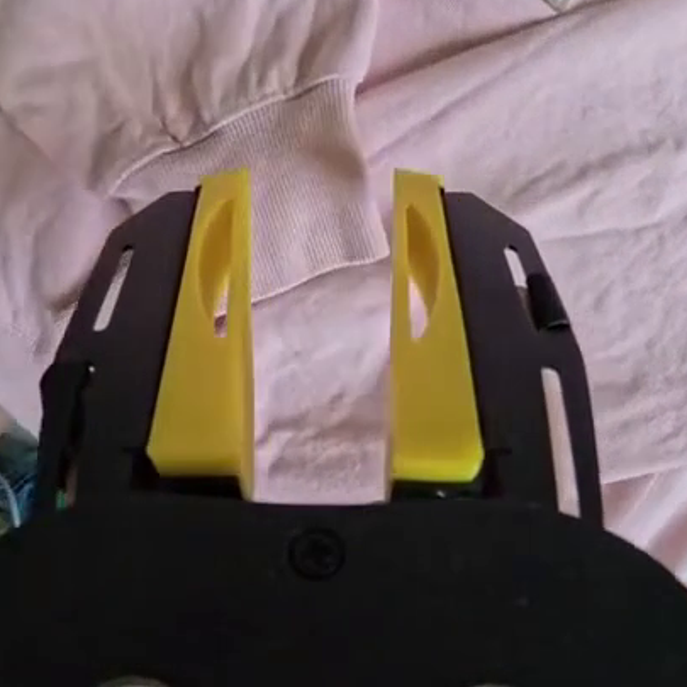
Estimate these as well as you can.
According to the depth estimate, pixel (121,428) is seven centimetres from the camera.
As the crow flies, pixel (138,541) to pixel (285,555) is two centimetres.
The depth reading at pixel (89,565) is five centimetres.
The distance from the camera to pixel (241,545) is six centimetres.
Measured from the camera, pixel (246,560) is five centimetres away.
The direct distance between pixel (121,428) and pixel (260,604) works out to three centimetres.
